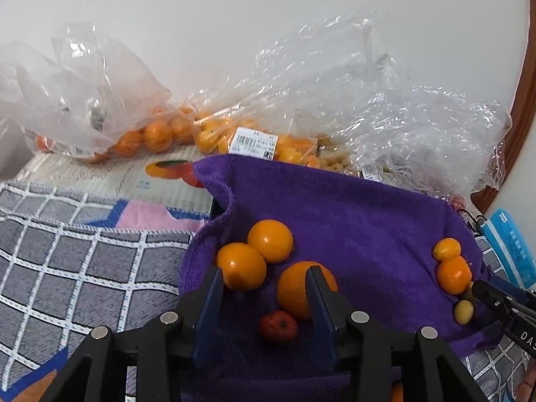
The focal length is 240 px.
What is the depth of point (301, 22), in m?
0.27
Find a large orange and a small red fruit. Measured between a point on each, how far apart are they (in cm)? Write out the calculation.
Large orange: pixel (243, 266), depth ~ 14.8 cm
Small red fruit: pixel (277, 326), depth ~ 13.0 cm
Difference across the image ~ 3.9 cm
Depth difference = 14.8 - 13.0 = 1.8 cm
Total distance = sqrt(difference across the image**2 + depth difference**2) = sqrt(3.9**2 + 1.8**2) = 4.3 cm
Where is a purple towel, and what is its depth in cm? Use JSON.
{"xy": [375, 234], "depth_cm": 24.4}
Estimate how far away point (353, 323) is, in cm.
7.0
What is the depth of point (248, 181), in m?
0.23
